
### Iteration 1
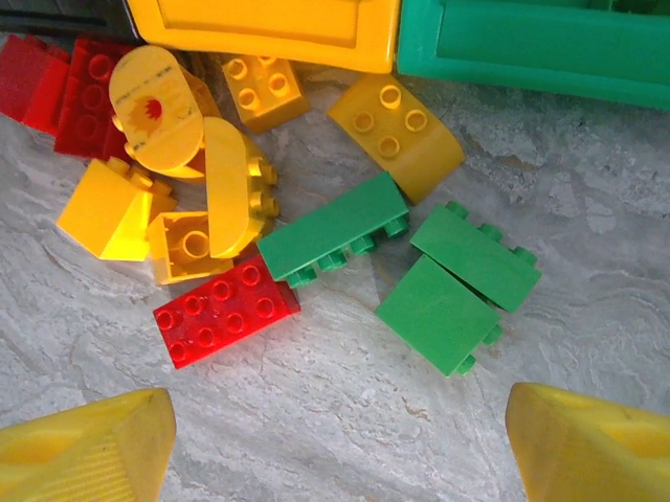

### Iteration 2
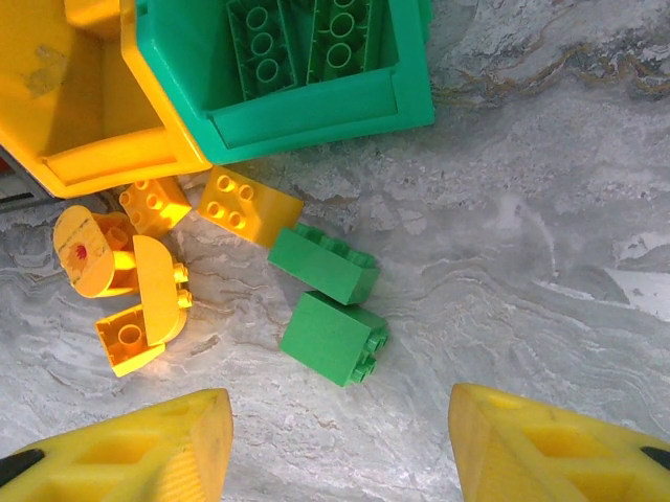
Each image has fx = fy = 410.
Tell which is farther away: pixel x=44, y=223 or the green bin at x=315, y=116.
The more distant is pixel x=44, y=223.
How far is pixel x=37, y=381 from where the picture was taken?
It's about 30.9 cm away.
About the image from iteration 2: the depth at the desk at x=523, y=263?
19.3 cm, roughly.
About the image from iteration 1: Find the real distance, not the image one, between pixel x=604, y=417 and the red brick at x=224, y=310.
About 15.5 cm apart.
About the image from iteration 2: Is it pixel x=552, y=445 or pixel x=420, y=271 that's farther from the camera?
Pixel x=420, y=271, it's more distant.
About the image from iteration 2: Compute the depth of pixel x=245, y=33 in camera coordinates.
I'd estimate 23.3 cm.
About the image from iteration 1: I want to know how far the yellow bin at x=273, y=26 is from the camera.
The depth is 17.2 cm.
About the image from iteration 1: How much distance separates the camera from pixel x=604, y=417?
It's roughly 7.2 cm from the lens.
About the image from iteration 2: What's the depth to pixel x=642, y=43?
18.0 cm from the camera.
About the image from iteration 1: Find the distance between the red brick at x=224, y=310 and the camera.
I'd say 19.1 cm.
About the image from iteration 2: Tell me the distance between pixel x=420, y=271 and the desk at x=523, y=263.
I'd say 4.9 cm.
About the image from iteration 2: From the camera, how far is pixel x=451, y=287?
20.4 cm from the camera.
